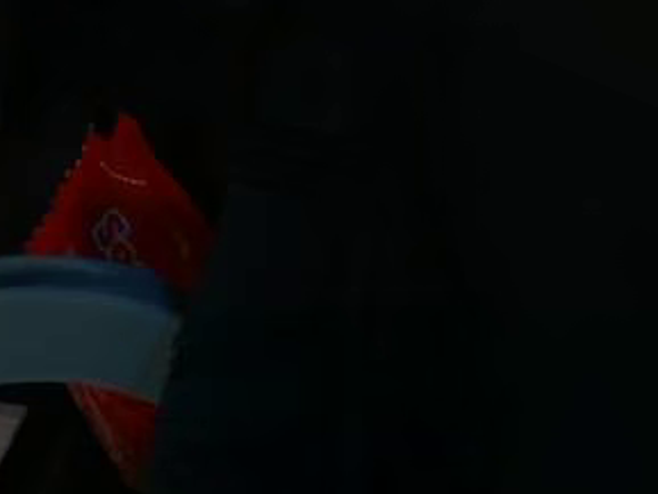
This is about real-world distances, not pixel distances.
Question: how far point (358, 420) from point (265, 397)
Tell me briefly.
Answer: About 0.4 in apart.

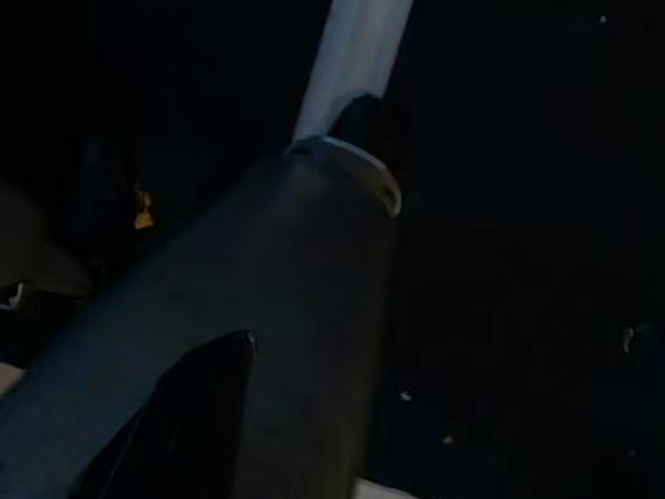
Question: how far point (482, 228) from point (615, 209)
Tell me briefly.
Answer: About 4.7 in apart.

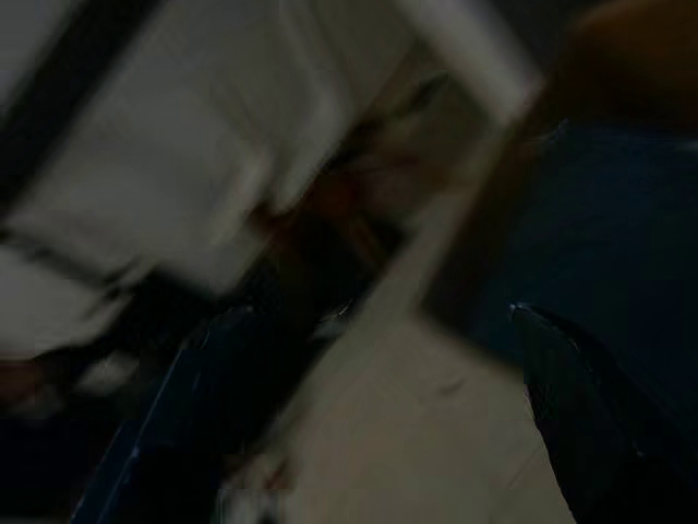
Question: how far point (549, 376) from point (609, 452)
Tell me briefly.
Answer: About 0.9 in apart.

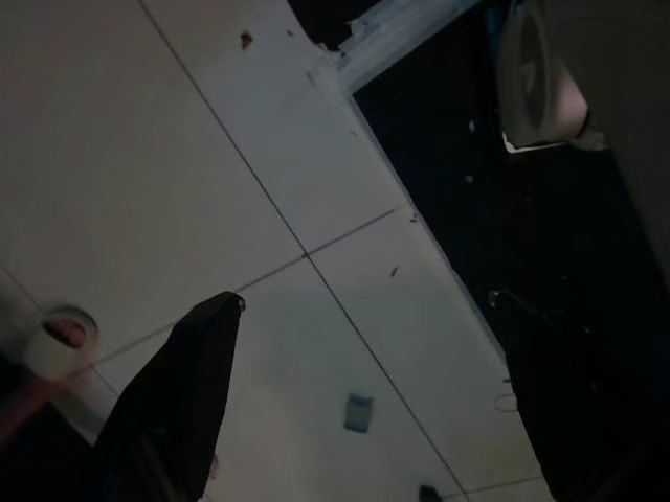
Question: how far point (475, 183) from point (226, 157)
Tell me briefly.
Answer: About 13.5 in apart.

